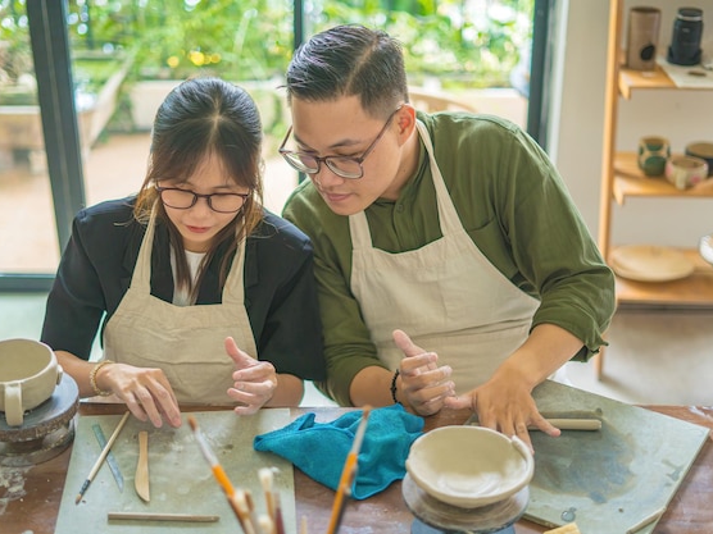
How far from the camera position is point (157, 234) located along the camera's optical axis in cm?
204

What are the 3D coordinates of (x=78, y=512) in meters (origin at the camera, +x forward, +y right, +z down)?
(1.55, -0.45, 0.40)

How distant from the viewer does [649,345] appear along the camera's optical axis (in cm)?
372

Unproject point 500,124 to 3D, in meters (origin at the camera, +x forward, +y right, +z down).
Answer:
(2.18, 0.33, -0.32)

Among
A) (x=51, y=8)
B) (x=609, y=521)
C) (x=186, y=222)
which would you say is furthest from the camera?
(x=51, y=8)

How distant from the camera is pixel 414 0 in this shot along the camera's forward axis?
4.06 m

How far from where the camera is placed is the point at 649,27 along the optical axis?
3.28m

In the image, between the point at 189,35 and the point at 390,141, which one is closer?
the point at 390,141

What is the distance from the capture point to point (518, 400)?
5.83ft

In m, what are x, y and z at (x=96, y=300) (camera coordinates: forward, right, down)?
(2.08, -0.57, 0.07)

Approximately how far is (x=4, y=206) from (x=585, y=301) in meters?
2.98

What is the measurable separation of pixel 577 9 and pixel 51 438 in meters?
2.58

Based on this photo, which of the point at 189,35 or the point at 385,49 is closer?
the point at 385,49

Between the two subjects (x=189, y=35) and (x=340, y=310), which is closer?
(x=340, y=310)

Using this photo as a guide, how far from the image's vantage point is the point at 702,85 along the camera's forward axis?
124 inches

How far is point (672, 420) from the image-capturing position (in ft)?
5.85

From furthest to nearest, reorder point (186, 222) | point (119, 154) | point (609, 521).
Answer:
point (119, 154), point (186, 222), point (609, 521)

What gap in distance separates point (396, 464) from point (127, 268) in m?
0.76

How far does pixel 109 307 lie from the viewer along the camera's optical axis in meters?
2.08

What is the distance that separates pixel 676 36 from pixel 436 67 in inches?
48.1

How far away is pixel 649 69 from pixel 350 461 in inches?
100

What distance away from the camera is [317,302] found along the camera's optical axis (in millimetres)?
2079

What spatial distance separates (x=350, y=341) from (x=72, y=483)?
0.71 metres
